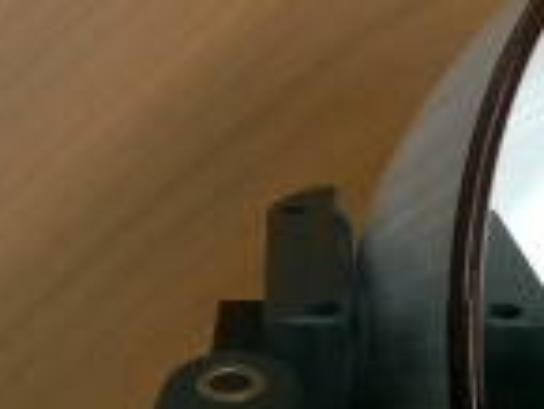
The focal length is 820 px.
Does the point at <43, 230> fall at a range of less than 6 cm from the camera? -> No.
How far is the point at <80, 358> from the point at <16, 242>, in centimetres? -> 2.0 cm.
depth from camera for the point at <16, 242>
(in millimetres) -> 129 mm.
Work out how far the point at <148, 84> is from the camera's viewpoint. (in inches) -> 5.4 in.
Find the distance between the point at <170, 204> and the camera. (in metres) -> 0.135 m.
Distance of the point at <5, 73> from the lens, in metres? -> 0.133 m.
